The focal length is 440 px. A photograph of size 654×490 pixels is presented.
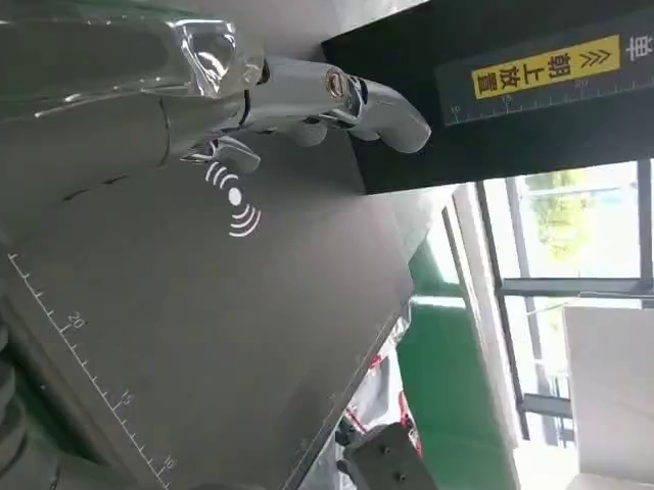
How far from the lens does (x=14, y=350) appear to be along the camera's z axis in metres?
0.18

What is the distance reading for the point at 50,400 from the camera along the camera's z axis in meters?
0.19

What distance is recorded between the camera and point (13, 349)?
0.18 m

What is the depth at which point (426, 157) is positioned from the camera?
38.2cm
